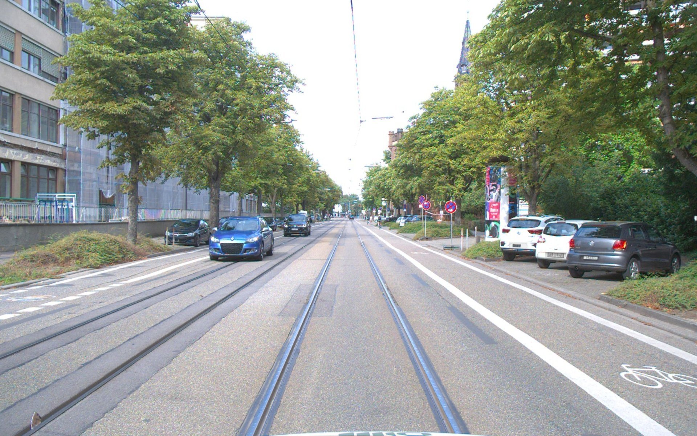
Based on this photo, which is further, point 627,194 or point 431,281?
point 627,194

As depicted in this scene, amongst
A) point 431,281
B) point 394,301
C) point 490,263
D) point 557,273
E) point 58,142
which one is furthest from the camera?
point 58,142

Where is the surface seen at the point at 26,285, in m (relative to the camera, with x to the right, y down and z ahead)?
(-7.78, 1.61, 13.91)

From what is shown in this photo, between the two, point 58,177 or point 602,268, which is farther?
point 58,177

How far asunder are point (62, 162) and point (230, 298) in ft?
128

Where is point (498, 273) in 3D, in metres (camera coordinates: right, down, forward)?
(4.22, 1.63, 17.20)

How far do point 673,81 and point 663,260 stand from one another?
177 inches

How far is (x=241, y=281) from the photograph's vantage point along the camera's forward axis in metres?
13.6

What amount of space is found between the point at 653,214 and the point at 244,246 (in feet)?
52.5

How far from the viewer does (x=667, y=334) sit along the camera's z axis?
26.8 ft

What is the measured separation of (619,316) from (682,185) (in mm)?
11881

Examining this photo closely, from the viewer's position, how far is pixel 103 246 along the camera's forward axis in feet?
62.7

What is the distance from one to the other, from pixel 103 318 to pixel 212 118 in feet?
96.6

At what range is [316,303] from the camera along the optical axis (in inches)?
411

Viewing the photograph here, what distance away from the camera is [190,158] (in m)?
33.0

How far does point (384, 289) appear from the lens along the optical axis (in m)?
12.3

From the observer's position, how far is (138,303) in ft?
33.2

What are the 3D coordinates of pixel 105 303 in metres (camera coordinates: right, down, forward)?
(-4.43, 1.51, 10.45)

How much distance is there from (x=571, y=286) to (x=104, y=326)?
1007 cm

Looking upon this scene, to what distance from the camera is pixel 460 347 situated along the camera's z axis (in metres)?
6.91

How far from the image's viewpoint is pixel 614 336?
25.9 feet

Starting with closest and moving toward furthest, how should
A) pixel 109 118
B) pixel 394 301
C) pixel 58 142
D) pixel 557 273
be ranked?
pixel 394 301, pixel 557 273, pixel 109 118, pixel 58 142

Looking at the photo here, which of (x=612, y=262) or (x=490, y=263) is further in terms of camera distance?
(x=490, y=263)
